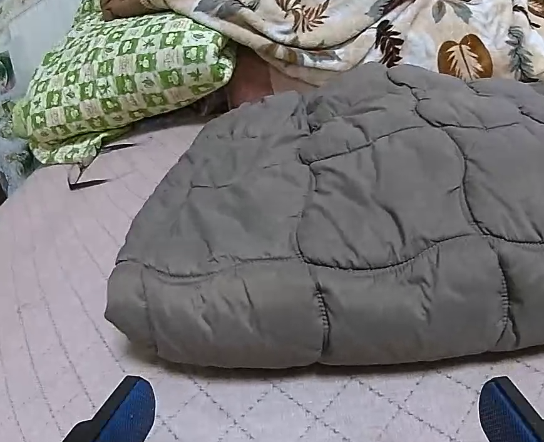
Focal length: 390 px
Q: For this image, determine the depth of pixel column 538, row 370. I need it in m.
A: 0.177
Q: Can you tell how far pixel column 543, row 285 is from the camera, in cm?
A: 16.4
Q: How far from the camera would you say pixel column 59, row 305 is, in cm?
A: 32.9
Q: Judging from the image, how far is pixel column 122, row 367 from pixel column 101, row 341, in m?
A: 0.039
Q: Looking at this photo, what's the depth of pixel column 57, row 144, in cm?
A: 76.2
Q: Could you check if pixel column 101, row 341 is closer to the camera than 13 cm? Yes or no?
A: No.
